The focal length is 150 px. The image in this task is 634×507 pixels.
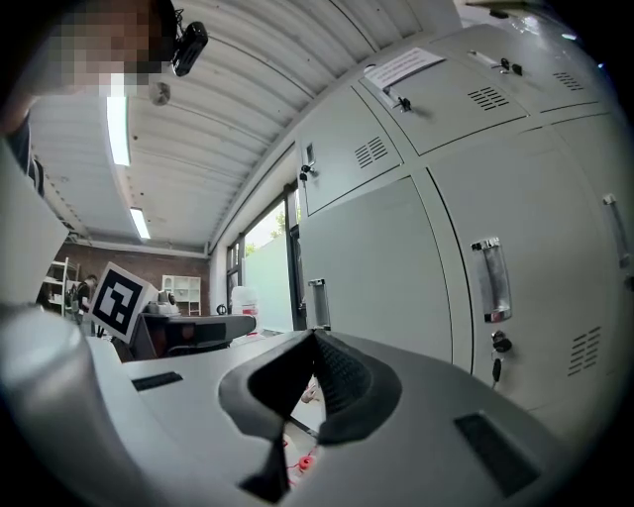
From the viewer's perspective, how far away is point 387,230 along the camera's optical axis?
24.2 centimetres

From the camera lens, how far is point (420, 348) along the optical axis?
0.578 feet

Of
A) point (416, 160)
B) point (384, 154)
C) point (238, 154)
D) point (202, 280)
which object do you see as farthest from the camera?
point (202, 280)

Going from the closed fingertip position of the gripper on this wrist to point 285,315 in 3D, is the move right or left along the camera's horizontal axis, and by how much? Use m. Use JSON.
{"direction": "left", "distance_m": 0.342}

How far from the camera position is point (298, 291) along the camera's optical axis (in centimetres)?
144.8

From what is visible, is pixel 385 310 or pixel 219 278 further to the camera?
pixel 219 278

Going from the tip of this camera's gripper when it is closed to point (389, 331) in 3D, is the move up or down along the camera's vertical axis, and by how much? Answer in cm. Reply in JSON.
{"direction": "down", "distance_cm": 7.2}

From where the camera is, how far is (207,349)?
0.127 meters

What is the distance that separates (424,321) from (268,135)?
1.970 meters

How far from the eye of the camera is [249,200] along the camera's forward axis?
1.972 metres

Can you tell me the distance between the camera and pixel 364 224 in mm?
276

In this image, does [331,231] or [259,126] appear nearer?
[331,231]

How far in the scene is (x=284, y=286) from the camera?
65.01 inches

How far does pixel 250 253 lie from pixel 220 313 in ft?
3.693

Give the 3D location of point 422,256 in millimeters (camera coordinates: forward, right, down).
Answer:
(198, 159, 4)

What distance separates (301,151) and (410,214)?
0.444 m

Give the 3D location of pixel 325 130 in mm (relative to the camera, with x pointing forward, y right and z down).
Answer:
(395, 26, -395)

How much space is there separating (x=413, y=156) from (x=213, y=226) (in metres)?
3.607

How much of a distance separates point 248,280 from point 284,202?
1.476m

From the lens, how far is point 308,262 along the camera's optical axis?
0.366m

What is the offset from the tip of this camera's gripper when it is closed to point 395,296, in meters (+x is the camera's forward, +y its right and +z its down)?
(0.111, 0.132, 0.014)

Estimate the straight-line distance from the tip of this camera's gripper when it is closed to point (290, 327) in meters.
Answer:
1.603

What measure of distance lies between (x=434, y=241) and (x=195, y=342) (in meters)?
0.328

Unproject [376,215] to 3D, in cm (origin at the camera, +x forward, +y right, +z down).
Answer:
(26.0, 11.0, -7.2)

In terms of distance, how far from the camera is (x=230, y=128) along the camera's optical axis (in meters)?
1.161

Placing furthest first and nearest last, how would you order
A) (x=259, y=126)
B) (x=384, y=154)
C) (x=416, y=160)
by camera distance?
(x=259, y=126)
(x=384, y=154)
(x=416, y=160)

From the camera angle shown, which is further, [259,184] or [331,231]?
[259,184]
